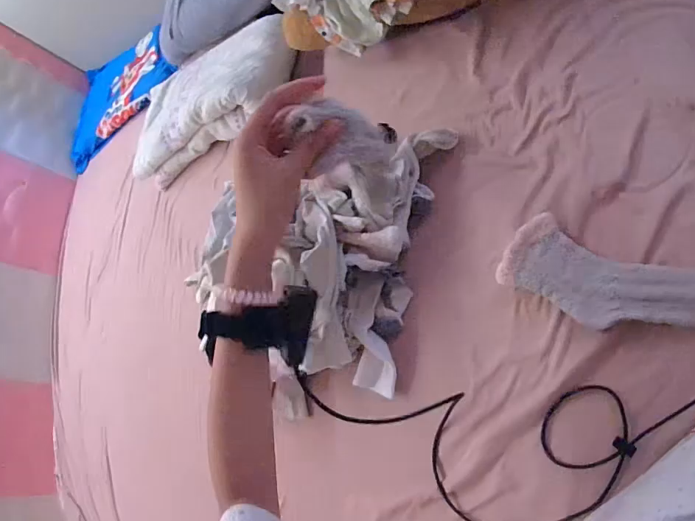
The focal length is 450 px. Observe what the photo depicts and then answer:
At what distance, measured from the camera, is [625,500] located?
34.1cm

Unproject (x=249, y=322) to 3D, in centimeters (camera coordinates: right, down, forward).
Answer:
(-8.1, 4.8, 36.6)

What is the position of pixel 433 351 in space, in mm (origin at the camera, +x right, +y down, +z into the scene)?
(104, 111, 539)

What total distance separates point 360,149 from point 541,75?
0.362 m

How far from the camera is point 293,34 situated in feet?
2.299

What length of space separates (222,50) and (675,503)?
106.0cm

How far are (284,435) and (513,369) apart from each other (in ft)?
1.119

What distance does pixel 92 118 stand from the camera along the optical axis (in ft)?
4.353

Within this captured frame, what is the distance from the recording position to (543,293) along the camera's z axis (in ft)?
1.580

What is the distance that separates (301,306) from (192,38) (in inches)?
33.01

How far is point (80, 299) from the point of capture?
111.2cm

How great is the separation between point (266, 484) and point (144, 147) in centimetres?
84.5

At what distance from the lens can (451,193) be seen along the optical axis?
585mm

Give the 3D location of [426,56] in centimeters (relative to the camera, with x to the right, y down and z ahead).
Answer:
(10.8, -32.8, 66.8)

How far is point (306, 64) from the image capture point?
2.719 feet

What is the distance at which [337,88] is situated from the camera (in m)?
0.756

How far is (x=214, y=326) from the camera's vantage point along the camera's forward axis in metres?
0.371
